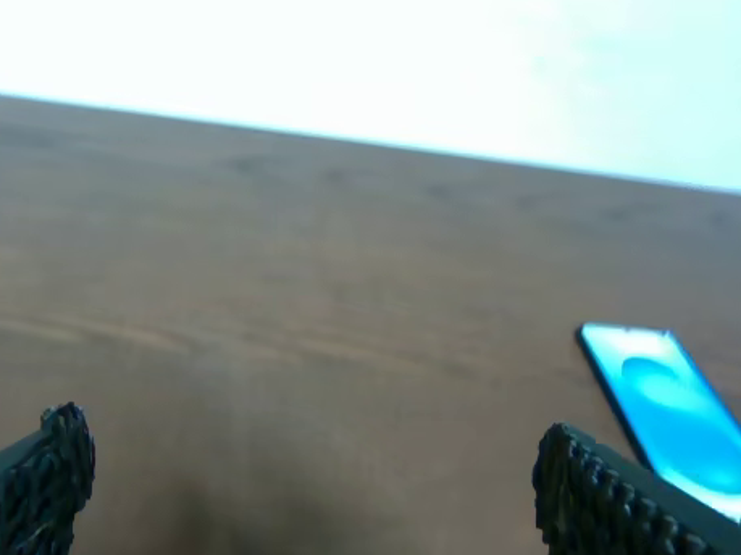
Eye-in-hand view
Am I to the right of the phone, meaning I should slide left?
Options: No | Yes

No

remaining fingertip advance to the phone?
Options: 23.6 cm | 35.7 cm | 54.0 cm | 15.6 cm

15.6 cm

